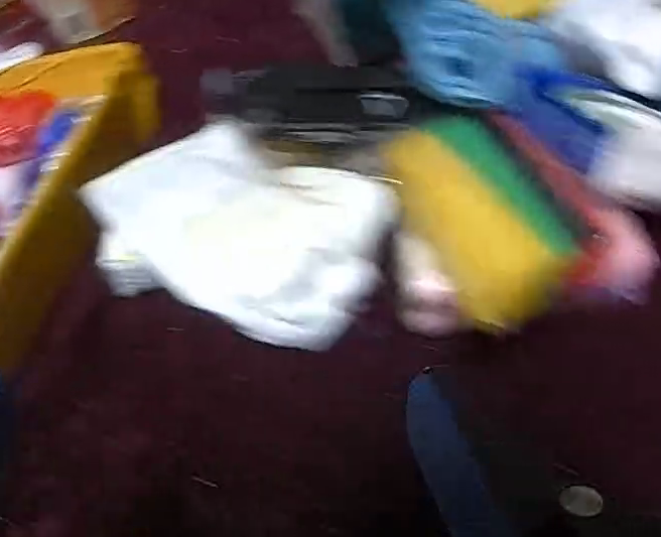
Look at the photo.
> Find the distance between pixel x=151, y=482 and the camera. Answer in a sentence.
From the viewpoint of this photo, pixel x=151, y=482 is 18.5 centimetres away.
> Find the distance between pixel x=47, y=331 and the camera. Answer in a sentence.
From the viewpoint of this photo, pixel x=47, y=331 is 23.7 centimetres away.
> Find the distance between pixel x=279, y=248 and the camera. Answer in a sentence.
From the viewpoint of this photo, pixel x=279, y=248 is 19.7 centimetres away.
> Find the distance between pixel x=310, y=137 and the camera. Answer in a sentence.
From the viewpoint of this photo, pixel x=310, y=137 is 20.8 centimetres away.
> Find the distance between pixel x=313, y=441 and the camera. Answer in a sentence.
From the viewpoint of this photo, pixel x=313, y=441 is 18.6 centimetres away.
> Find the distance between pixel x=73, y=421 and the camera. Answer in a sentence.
From the viewpoint of this photo, pixel x=73, y=421 is 20.6 centimetres away.
